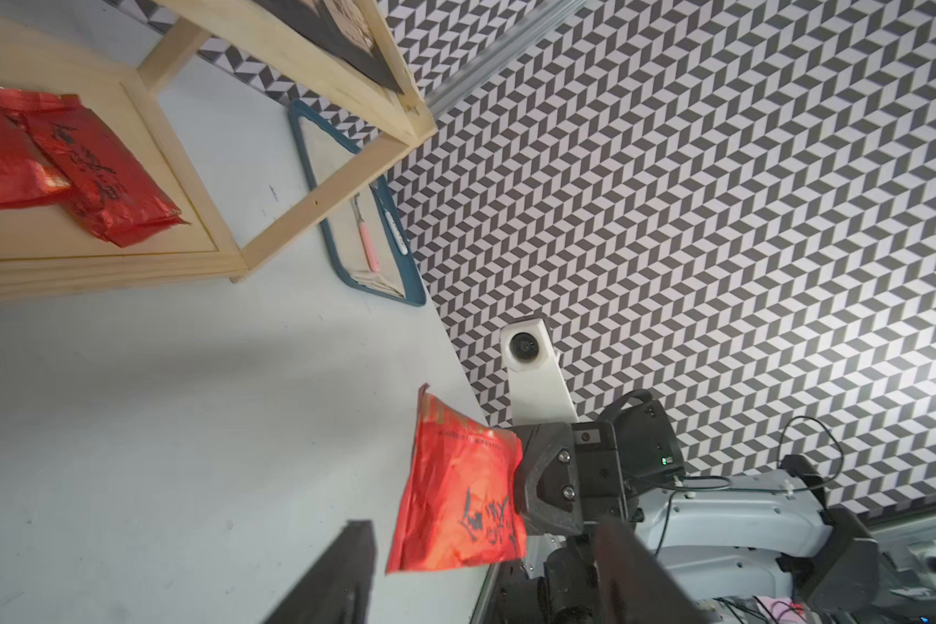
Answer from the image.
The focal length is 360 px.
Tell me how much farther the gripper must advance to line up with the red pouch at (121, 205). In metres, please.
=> 0.186 metres
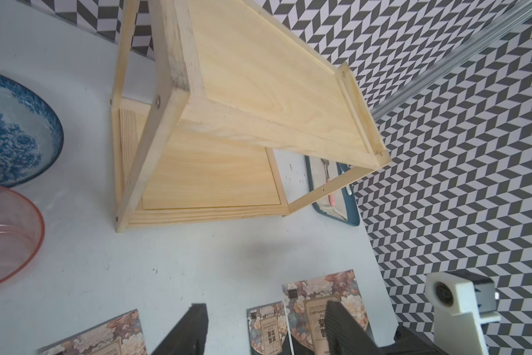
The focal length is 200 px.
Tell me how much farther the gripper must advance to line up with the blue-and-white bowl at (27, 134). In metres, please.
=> 0.161 metres
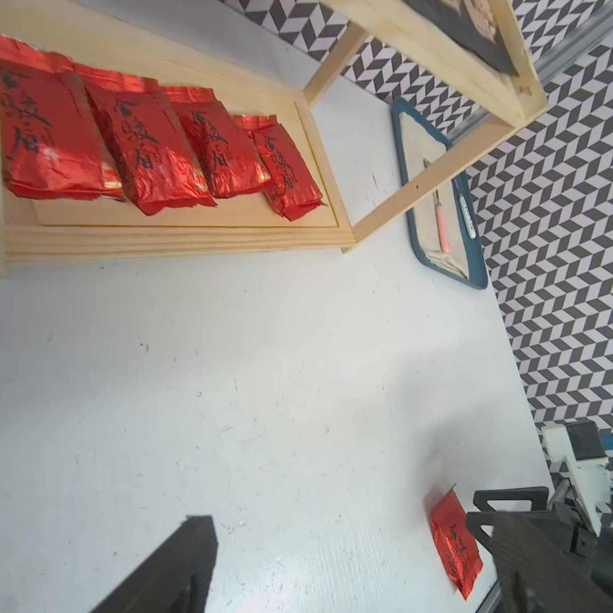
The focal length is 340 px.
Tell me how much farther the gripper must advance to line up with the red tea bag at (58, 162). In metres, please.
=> 0.152 metres
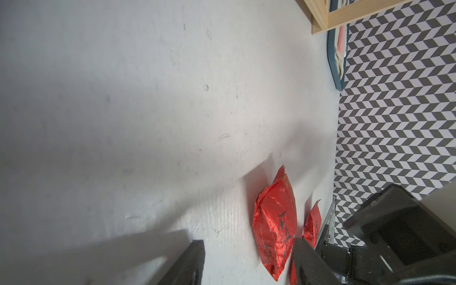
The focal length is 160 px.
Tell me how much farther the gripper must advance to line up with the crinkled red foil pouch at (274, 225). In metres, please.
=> 0.030 metres
